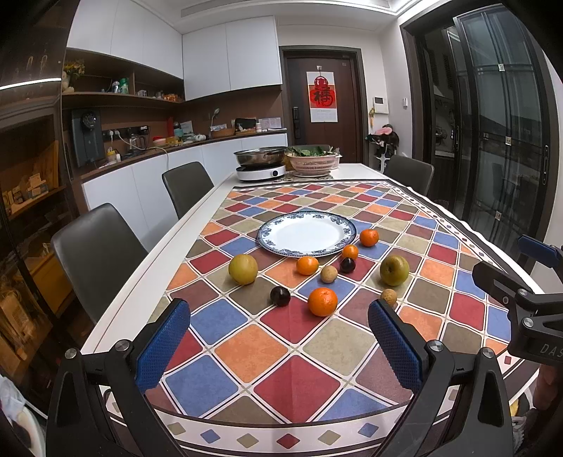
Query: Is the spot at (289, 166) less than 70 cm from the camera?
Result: No.
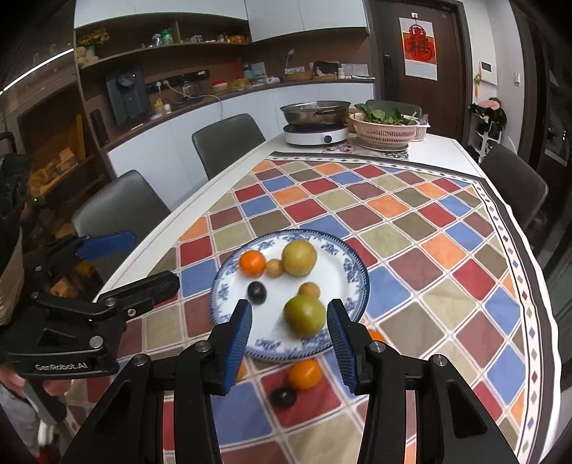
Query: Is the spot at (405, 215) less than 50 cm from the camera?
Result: Yes.
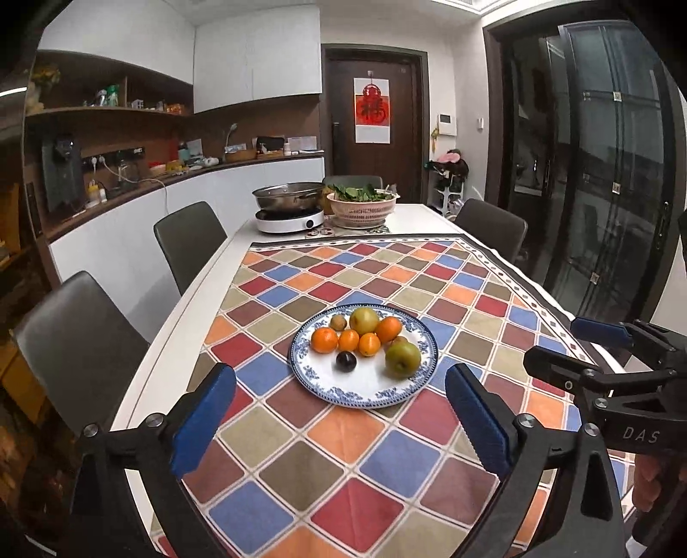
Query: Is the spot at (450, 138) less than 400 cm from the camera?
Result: Yes.
